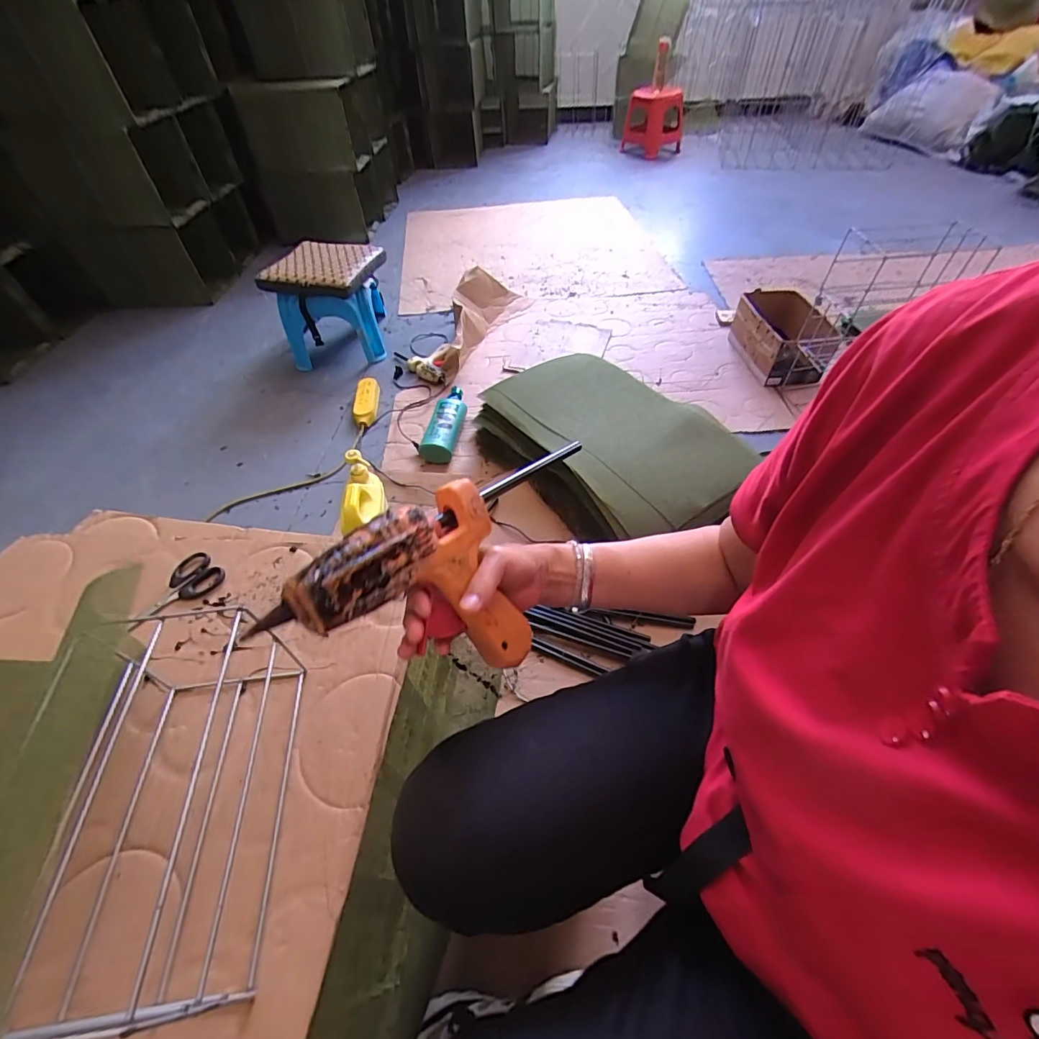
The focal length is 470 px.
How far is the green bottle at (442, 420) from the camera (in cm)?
124.9
